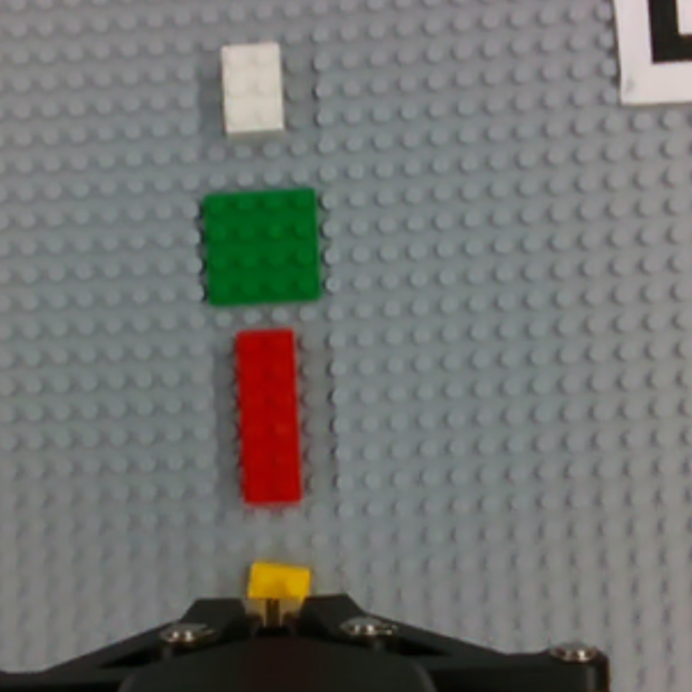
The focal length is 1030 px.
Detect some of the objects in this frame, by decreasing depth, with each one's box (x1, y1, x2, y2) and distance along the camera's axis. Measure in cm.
- green lego brick: [202, 188, 323, 307]; 29.0 cm
- white lego brick: [222, 44, 286, 137]; 28.8 cm
- yellow lego brick: [247, 561, 312, 600]; 28.5 cm
- red lego brick: [236, 330, 302, 506]; 28.3 cm

